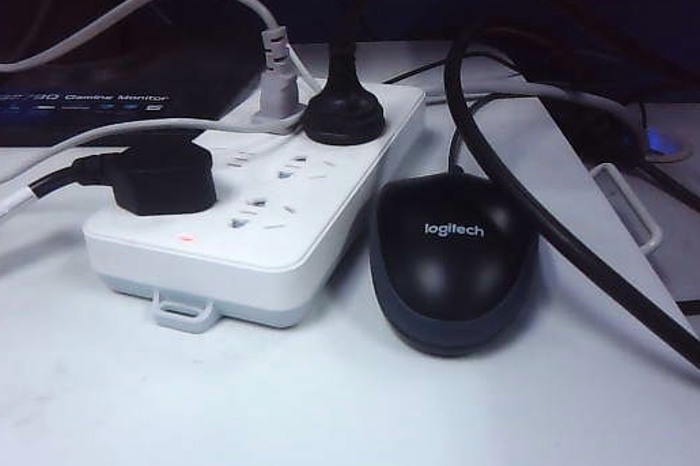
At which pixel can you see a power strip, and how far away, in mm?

(265, 212), 231 millimeters

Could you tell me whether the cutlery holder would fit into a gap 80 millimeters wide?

This image doesn't seem to have a cutlery holder in it.

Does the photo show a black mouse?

yes

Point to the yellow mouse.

I can't answer that: there isn't a yellow mouse in the photo.

